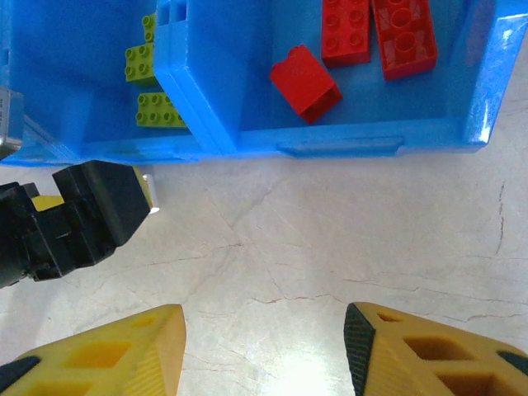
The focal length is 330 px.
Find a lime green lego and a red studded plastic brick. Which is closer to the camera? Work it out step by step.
Lime green lego: pixel (140, 57), depth ≈ 29.4 cm
Red studded plastic brick: pixel (301, 78), depth ≈ 22.0 cm
Compare the depths: 22.0 < 29.4
Answer: red studded plastic brick
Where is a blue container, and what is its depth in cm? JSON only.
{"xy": [219, 47], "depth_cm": 19.0}
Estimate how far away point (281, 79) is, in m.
0.225
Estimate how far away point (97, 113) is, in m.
0.290
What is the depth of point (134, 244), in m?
0.325
